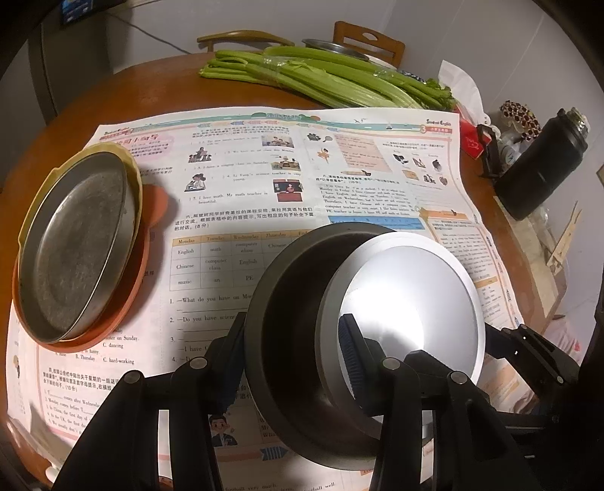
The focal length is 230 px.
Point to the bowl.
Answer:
[366,331]

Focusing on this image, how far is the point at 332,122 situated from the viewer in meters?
0.279

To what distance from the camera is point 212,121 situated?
9.22 inches

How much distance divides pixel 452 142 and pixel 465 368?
1.076 feet

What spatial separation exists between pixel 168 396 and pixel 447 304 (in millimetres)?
158

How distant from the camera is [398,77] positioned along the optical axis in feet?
0.951

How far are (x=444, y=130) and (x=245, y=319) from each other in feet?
1.201

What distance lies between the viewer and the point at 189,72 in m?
0.315

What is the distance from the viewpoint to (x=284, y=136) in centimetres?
23.9

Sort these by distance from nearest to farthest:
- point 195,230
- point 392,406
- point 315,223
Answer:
1. point 392,406
2. point 195,230
3. point 315,223

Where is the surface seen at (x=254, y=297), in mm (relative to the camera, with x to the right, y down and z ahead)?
(-21, 19, 110)

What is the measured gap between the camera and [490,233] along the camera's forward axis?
254 millimetres

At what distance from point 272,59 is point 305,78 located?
0.239 ft

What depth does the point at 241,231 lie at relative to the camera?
0.171 m

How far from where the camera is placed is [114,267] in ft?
0.304

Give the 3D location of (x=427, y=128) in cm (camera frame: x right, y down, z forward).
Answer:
(19.3, -19.2, 26.8)

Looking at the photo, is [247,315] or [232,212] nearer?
[247,315]

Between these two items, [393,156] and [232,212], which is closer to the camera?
[232,212]
